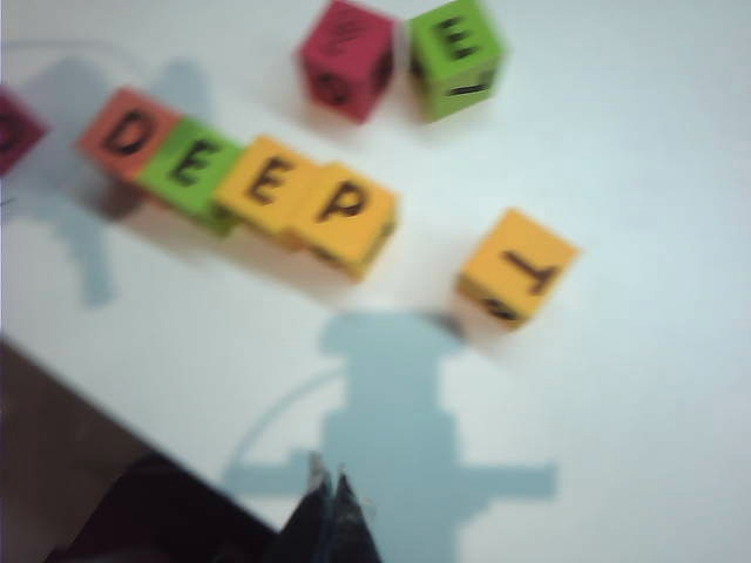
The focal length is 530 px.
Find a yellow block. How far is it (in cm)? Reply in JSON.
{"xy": [266, 187], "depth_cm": 33.0}
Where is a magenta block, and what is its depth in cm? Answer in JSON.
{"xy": [345, 55], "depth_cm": 34.9}
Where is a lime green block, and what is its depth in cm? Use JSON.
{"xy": [189, 167], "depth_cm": 33.6}
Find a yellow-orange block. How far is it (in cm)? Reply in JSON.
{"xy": [520, 263], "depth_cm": 30.9}
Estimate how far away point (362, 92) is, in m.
0.358
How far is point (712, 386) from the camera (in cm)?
33.6
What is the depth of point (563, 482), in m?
0.326
